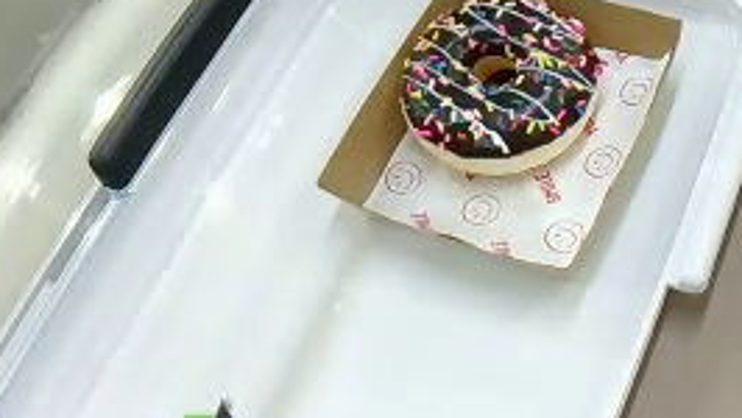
Quick one: is the sprinkled donut seen at 500,76 under 12 cm wide? Answer yes or no.
=> Yes
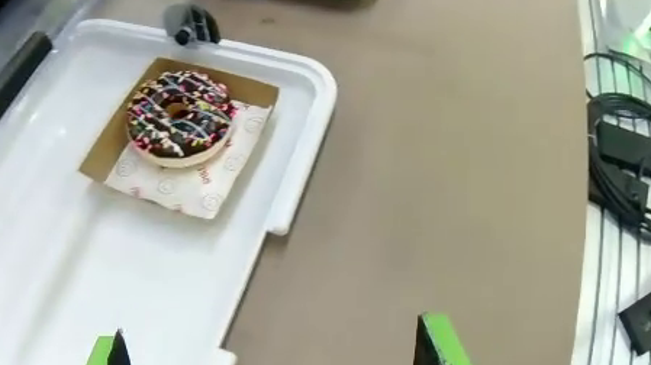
Quick one: is the chocolate donut seen at 179,115 under 6 cm wide? Answer yes or no.
=> No
